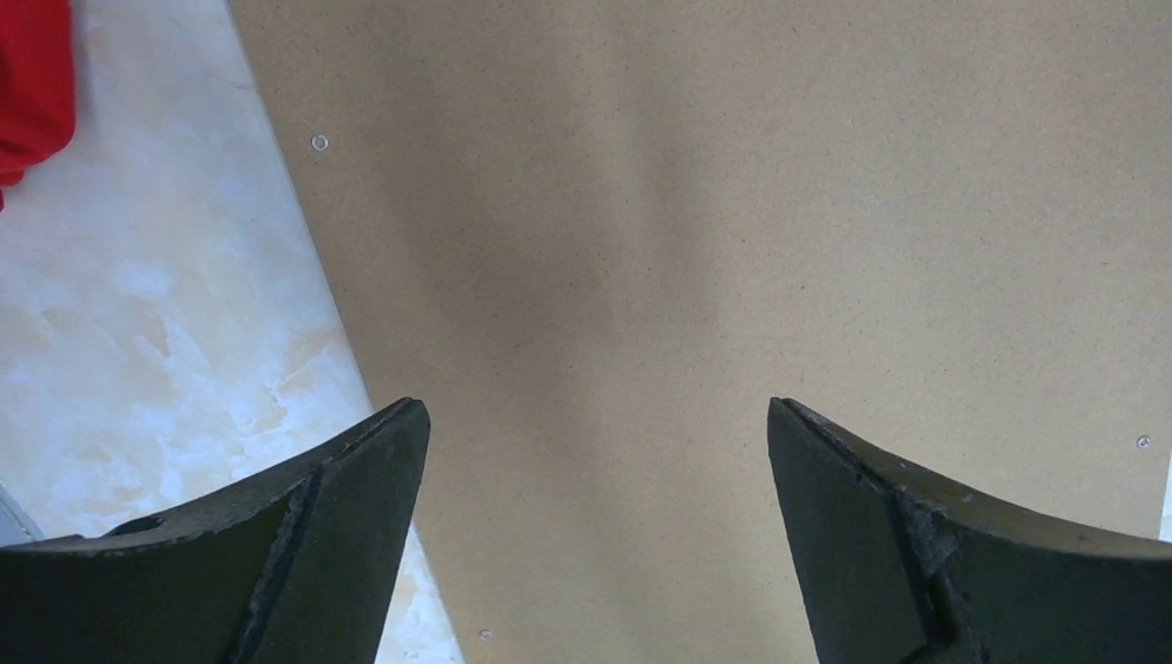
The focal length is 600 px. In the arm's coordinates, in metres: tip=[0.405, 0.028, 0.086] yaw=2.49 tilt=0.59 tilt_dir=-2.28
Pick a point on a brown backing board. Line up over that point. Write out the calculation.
Brown backing board: at (673, 210)
Spot straight below the gripper: (589, 335)
Error right in the picture ≈ 0.029 m
Error up in the picture ≈ 0.043 m
Picture right, in the arm's axes = (cos(yaw), sin(yaw)) = (cos(2.49), sin(2.49)) = (-0.795, 0.606)
Picture up, in the arm's axes = (-sin(yaw), cos(yaw)) = (-0.606, -0.795)
Move = error right × picture right + error up × picture up = 0.029 × (-0.795, 0.606) + 0.043 × (-0.606, -0.795) = (-0.049, -0.017) m
Goal = tip + move = (0.405, 0.028) + (-0.049, -0.017) = (0.356, 0.011) m
Length of the move = √((-0.049)² + (-0.017)²) = 0.052 m
Already lined up (within 0.02 m)? 0.052 ≥ 0.02, so no
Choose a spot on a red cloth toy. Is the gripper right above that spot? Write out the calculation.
Red cloth toy: at (38, 116)
Spot straight below the gripper: (589, 335)
Error right in the picture ≈ -0.145 m
Error up in the picture ≈ 0.070 m
Picture right, in the arm's axes = (cos(yaw), sin(yaw)) = (cos(2.49), sin(2.49)) = (-0.795, 0.606)
Picture up, in the arm's axes = (-sin(yaw), cos(yaw)) = (-0.606, -0.795)
Move = error right × picture right + error up × picture up = -0.145 × (-0.795, 0.606) + 0.070 × (-0.606, -0.795) = (0.073, -0.144) m
Goal = tip + move = (0.405, 0.028) + (0.073, -0.144) = (0.478, -0.116) m
Length of the move = √(0.073² + (-0.144)²) = 0.161 m
Lined up (within 0.02 m)? 0.161 ≥ 0.02, so no
